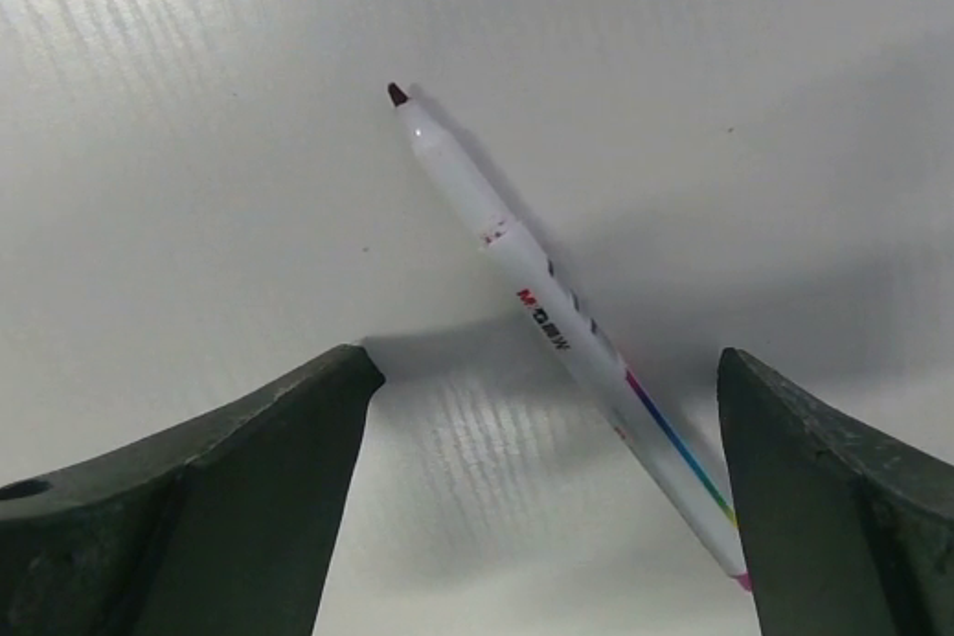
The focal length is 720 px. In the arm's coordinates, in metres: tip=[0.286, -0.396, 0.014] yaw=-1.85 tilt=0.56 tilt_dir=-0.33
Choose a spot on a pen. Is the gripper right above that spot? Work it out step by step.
Pen: at (574, 335)
Where the gripper would land: (575, 365)
Offset right in the image ≈ 0.000 m
Offset up in the image ≈ 0.007 m
Image right, in the arm's axes = (cos(yaw), sin(yaw)) = (cos(-1.85), sin(-1.85)) = (-0.276, -0.961)
Image up, in the arm's axes = (-sin(yaw), cos(yaw)) = (0.961, -0.276)
Move = offset right * image right + offset up * image up = 0.000 * (-0.276, -0.961) + 0.007 * (0.961, -0.276) = (0.007, -0.002) m
New position = tip + move = (0.286, -0.396) + (0.007, -0.002) = (0.293, -0.398) m
Distance to move = sqrt(0.007^2 + (-0.002)^2) = 0.007 m
Lined up (within 0.02 m)? 0.007 < 0.02, so yes
